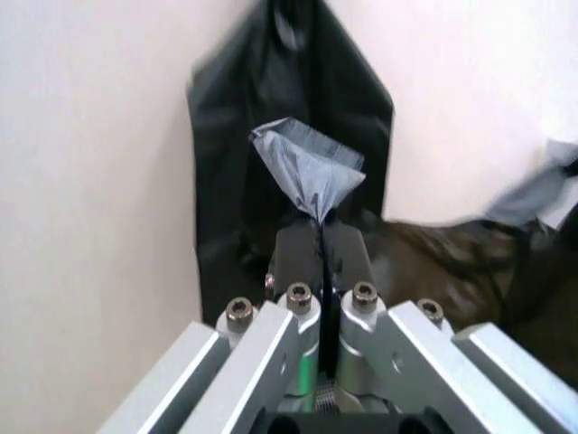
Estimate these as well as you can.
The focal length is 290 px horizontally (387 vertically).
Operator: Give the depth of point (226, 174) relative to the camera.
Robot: About 34.9 centimetres.
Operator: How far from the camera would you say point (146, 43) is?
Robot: 34.2 centimetres or so.
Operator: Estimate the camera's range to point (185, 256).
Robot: Close to 41.8 centimetres.
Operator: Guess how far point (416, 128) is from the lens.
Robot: About 50.5 centimetres from the camera.
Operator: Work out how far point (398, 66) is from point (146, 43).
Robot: I'd say 36.5 centimetres.
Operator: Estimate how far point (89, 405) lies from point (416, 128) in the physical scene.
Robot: Somewhere around 60.6 centimetres.
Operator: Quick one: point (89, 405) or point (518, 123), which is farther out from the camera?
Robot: Point (518, 123), I'd say.
